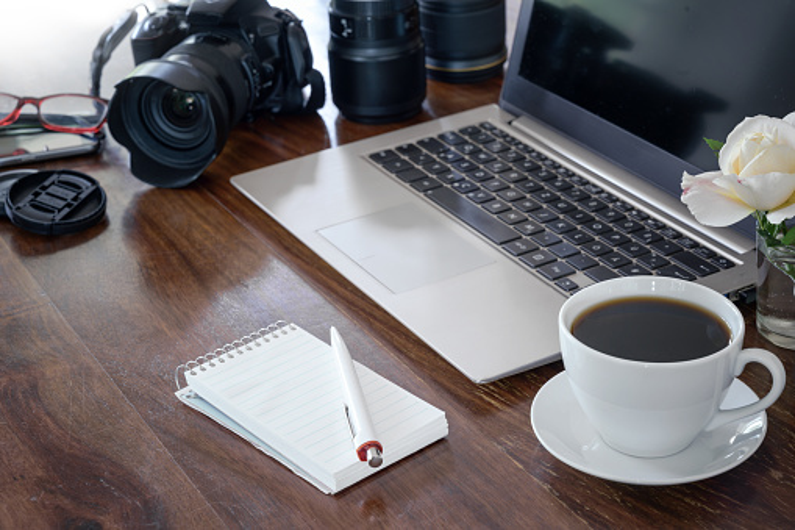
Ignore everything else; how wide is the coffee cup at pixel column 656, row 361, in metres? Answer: 0.104 m
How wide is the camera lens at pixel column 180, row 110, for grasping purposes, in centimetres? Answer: 9.6 cm
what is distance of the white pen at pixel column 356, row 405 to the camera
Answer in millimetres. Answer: 936 mm
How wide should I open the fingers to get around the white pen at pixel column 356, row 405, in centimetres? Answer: 1.3 cm
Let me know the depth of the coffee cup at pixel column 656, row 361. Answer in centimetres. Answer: 86.4 cm
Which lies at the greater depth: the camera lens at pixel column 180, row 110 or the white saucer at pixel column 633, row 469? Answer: the camera lens
